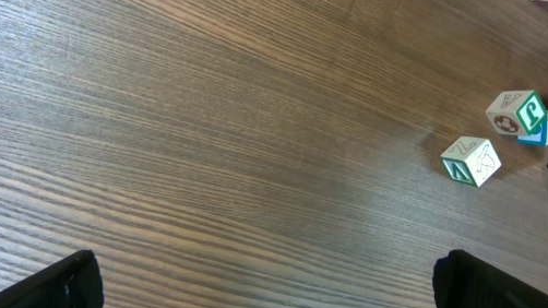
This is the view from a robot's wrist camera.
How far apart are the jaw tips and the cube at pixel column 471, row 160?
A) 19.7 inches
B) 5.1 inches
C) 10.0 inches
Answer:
C
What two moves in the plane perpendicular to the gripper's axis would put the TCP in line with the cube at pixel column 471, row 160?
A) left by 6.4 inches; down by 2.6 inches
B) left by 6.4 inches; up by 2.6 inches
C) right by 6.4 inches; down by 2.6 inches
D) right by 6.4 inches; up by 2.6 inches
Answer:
C
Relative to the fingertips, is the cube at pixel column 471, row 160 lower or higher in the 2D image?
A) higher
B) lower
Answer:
A
